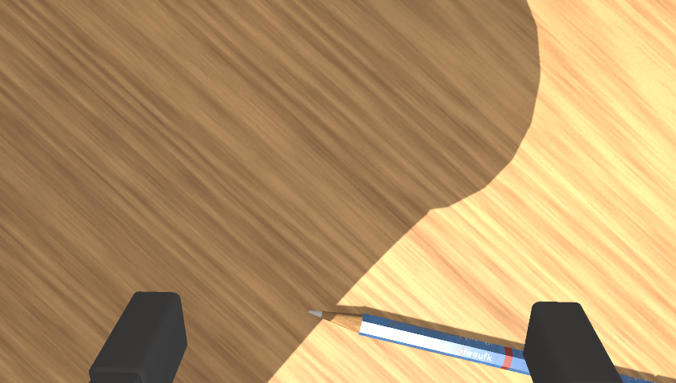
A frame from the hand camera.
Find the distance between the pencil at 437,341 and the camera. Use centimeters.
roughly 19.6 centimeters
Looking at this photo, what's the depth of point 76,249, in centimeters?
roughly 20.9 centimeters
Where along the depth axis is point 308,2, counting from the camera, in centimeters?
roughly 20.1 centimeters
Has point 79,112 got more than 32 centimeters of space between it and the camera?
nope
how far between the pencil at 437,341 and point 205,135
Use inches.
roughly 4.3 inches
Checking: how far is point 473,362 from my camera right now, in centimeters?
roughly 20.3 centimeters
